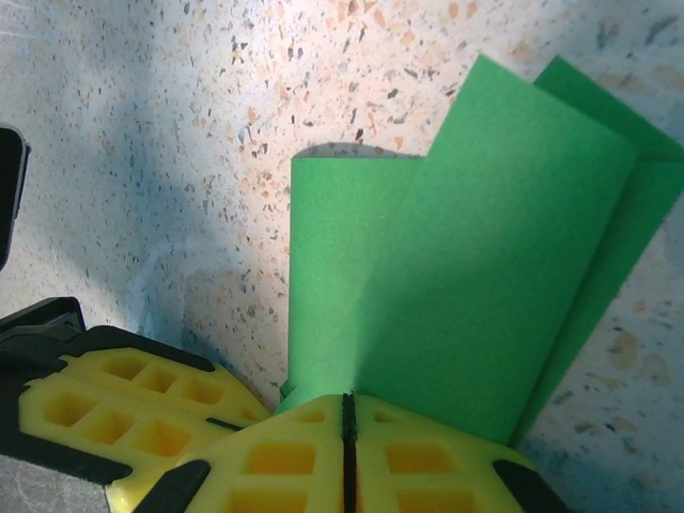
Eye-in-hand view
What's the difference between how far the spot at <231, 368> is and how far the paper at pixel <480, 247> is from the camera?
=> Roughly 0.063 meters.
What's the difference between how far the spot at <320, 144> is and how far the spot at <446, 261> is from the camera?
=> Roughly 0.021 meters.
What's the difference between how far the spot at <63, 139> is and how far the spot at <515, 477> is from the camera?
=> Roughly 0.151 meters.
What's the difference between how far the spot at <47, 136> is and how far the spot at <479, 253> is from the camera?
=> Roughly 0.160 meters.
